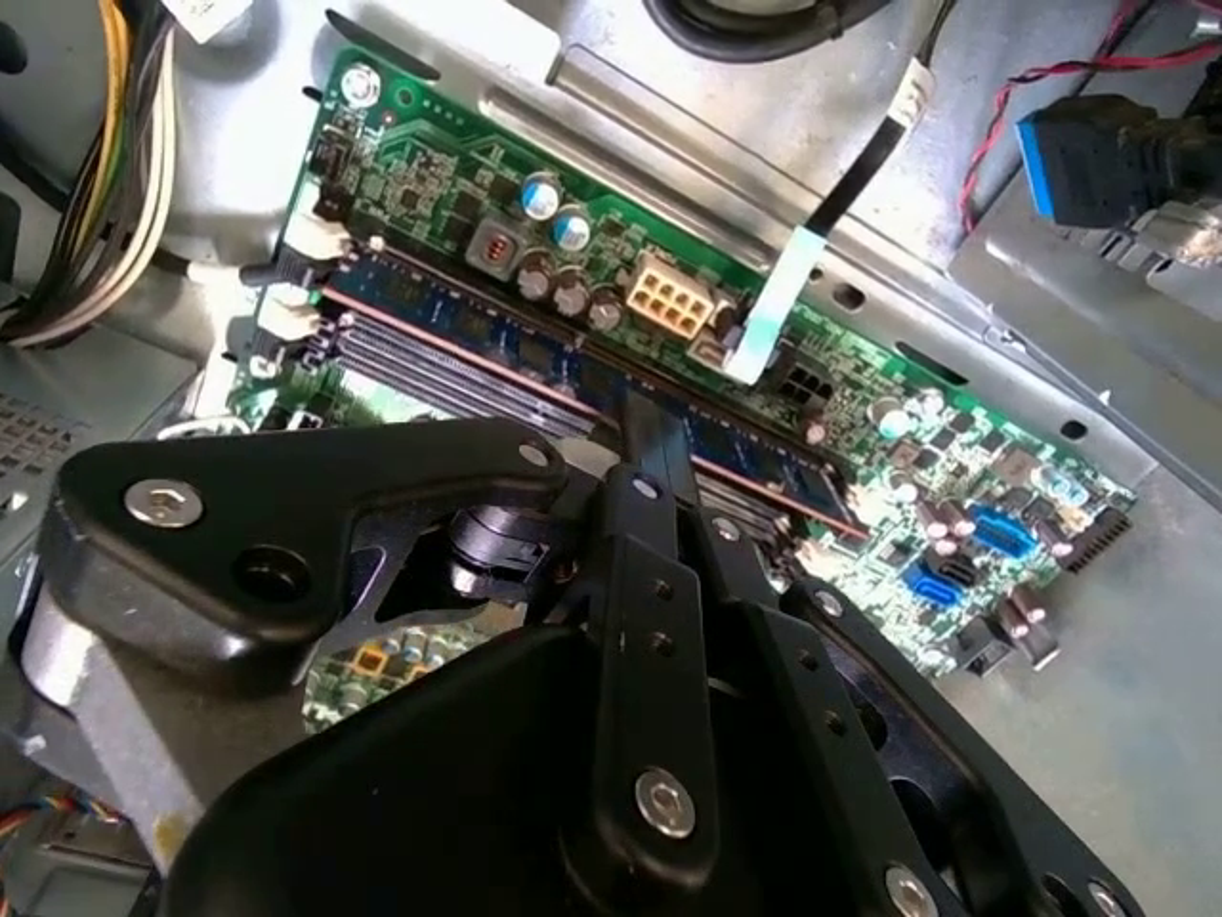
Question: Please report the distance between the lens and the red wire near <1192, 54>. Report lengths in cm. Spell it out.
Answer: twelve centimetres

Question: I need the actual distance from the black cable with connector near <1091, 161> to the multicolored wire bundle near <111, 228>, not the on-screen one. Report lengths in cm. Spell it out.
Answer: twenty centimetres

